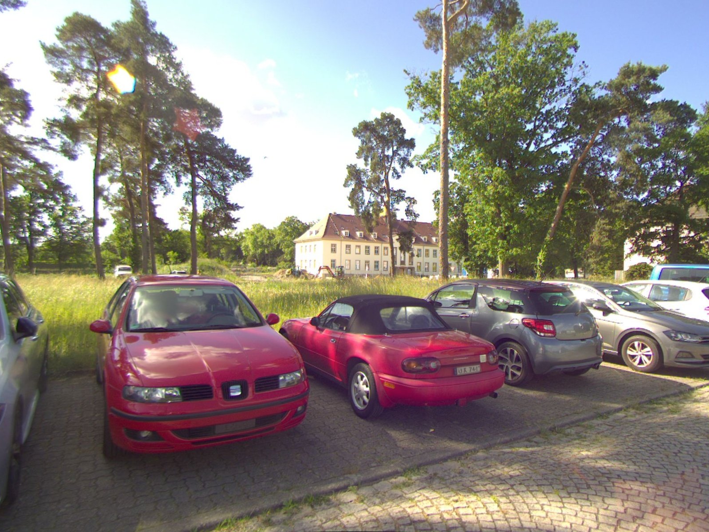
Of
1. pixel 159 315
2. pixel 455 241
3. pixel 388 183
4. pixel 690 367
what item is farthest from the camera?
pixel 455 241

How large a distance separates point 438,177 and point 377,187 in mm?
36339

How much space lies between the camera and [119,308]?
4.25 meters

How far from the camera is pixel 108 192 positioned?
49.1 meters

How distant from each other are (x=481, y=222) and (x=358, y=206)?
57.6 ft

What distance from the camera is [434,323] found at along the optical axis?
17.2 ft

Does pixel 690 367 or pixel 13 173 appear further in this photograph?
pixel 13 173

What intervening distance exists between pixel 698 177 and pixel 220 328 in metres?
56.6

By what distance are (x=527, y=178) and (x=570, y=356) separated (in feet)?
137

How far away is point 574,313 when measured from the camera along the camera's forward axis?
621cm

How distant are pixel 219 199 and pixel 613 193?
3884 cm

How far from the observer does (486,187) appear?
41901 millimetres

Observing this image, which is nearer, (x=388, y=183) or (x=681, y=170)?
(x=681, y=170)

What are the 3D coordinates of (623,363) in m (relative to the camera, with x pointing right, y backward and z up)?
(4.71, -7.56, -1.64)

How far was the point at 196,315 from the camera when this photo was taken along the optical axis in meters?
5.56

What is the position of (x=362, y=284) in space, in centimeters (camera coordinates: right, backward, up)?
(28, -1597, -66)

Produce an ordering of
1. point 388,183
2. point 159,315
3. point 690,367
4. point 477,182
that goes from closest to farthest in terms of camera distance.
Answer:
point 159,315, point 690,367, point 477,182, point 388,183

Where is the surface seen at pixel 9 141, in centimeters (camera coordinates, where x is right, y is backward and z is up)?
(-3166, -4060, 1094)

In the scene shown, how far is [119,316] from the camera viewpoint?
14.0 ft

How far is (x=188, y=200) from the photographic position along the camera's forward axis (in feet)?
141

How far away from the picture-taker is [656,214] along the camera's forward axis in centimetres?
4620

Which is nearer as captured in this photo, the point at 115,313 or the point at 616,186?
the point at 115,313

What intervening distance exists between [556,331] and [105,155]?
41.8 meters
